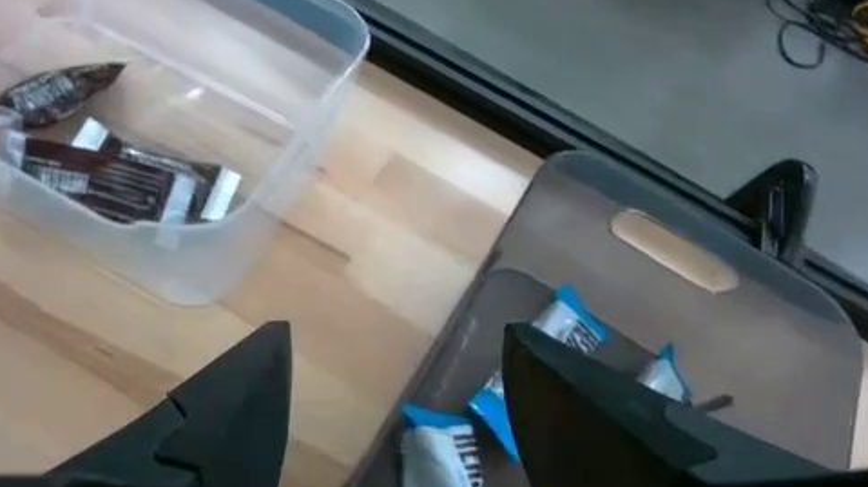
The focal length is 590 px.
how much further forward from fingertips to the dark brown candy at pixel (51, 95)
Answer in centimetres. 19.2 centimetres
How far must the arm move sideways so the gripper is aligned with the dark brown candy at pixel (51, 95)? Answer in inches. 6.2 inches to the left
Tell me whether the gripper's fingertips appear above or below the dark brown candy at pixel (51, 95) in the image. below
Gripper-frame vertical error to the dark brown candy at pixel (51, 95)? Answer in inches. 1.1 inches up
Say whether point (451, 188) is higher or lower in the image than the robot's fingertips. higher
